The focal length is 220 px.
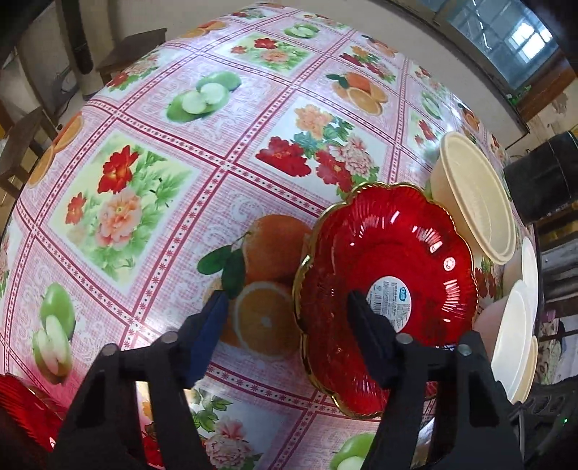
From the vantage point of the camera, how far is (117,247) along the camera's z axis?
111 millimetres

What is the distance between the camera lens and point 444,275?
139mm

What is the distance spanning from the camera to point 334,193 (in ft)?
0.511

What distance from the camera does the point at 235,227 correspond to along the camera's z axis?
13.3 cm

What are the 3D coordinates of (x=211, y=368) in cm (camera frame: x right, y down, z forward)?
(-4.2, 7.4, 10.6)

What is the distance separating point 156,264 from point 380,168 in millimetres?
187

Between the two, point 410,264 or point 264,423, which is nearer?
point 264,423

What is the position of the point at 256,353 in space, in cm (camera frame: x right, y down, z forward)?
(-1.7, 6.6, 11.4)

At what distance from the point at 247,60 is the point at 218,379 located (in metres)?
0.290

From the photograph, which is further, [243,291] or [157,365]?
[243,291]

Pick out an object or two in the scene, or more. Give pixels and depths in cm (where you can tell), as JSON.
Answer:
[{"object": "tablecloth", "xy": [152, 174], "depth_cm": 12.9}, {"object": "beige bowl", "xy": [477, 195]}, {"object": "red plate", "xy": [394, 260], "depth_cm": 14.3}]

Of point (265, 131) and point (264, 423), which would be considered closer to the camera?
point (264, 423)

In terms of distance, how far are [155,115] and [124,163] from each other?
51 millimetres

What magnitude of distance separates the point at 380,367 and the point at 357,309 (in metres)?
0.033

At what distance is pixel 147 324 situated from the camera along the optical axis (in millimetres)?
104

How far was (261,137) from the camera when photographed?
15.6cm

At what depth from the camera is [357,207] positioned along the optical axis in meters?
0.124

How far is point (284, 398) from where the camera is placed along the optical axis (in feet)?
0.358
